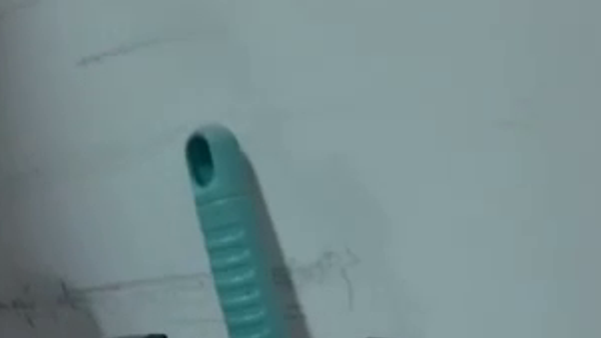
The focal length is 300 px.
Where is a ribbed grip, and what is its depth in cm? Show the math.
Position in the image: (216, 165)
Endpoints: (208, 259), (264, 246)
Size in pixels = √((264 - 208)² + (259 - 246)²) = 57 px
True size ≈ 2.1 cm
Depth = focal length × true size / size in pixels = 300 × 2.1 / 57 = 11.1 cm
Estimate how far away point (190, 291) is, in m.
0.140
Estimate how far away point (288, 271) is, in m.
0.134
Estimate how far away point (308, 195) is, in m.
0.126
